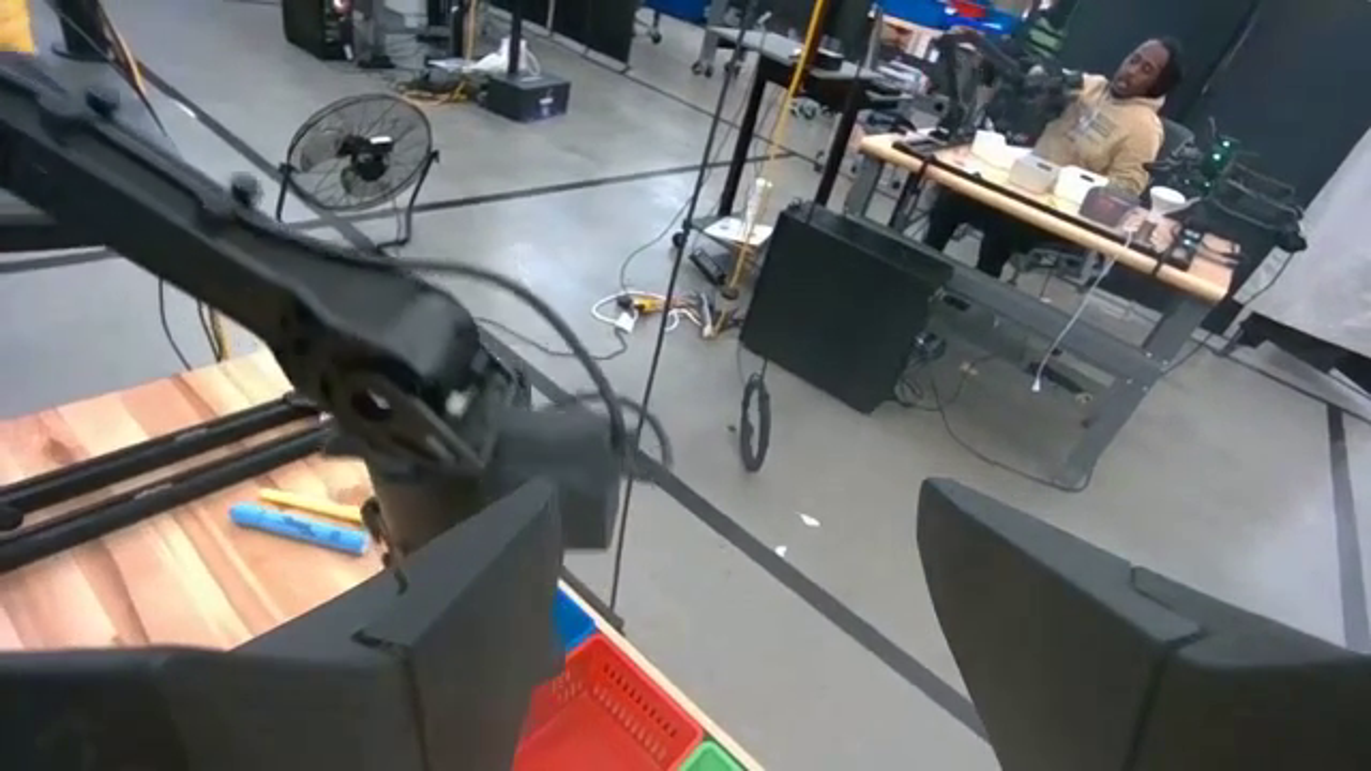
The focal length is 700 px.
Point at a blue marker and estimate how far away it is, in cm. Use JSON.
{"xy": [249, 515], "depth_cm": 60.7}
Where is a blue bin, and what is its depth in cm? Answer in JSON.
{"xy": [579, 628], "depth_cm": 54.9}
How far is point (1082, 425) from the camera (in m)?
2.99
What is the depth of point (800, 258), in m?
2.52
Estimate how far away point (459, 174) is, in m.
3.57
